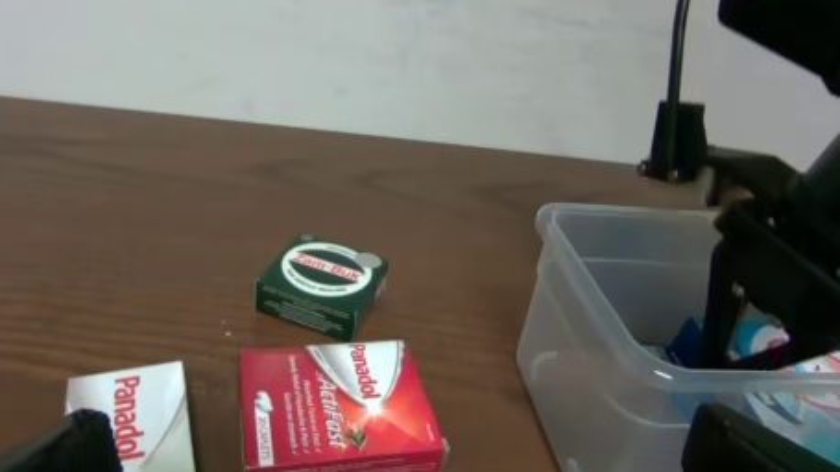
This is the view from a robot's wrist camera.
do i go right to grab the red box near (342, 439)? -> No
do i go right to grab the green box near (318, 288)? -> No
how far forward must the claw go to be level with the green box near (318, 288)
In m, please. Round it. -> About 0.23 metres
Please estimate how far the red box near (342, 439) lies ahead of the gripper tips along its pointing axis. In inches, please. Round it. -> About 5 inches
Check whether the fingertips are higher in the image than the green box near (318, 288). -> No
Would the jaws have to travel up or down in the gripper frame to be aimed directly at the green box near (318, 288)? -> Down
